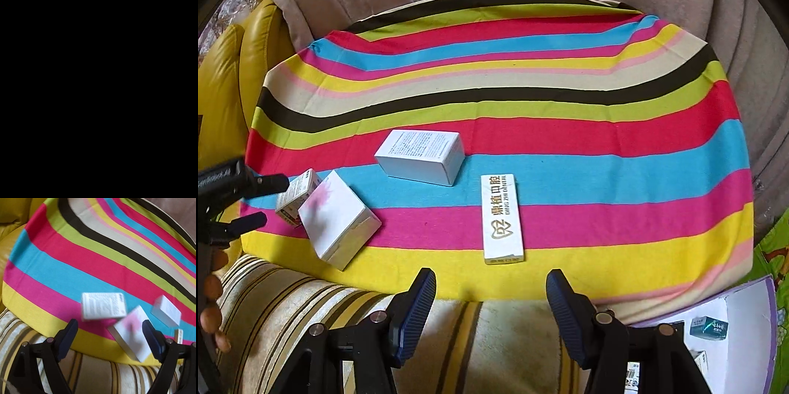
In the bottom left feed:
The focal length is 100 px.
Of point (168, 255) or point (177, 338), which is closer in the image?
point (177, 338)

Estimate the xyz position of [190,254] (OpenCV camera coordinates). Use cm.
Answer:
(53.1, -24.9, 35.3)

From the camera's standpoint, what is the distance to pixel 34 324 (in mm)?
146

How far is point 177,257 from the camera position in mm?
362

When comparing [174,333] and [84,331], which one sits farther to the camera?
[174,333]

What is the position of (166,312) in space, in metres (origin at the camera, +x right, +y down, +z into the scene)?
(0.147, 0.037, 0.178)

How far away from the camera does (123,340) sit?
5.56 inches

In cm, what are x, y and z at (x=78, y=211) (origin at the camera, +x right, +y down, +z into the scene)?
(-6.8, -25.2, 21.6)

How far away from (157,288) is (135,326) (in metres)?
0.157

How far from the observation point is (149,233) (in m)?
0.354

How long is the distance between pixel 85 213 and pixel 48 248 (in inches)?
6.77

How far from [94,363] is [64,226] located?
312mm

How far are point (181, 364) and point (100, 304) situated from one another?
13.26 inches

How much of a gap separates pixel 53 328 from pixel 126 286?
175mm

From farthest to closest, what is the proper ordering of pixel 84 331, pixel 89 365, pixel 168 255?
pixel 168 255 > pixel 84 331 > pixel 89 365

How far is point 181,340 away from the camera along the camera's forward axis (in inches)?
7.31

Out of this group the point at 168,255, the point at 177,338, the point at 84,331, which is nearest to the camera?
the point at 84,331

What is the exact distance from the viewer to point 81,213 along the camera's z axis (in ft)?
0.738

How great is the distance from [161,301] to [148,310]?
0.039 metres

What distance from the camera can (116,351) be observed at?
0.163 metres

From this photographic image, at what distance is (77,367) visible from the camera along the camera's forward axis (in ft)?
0.374

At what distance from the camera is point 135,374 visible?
129mm

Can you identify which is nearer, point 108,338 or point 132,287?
point 108,338
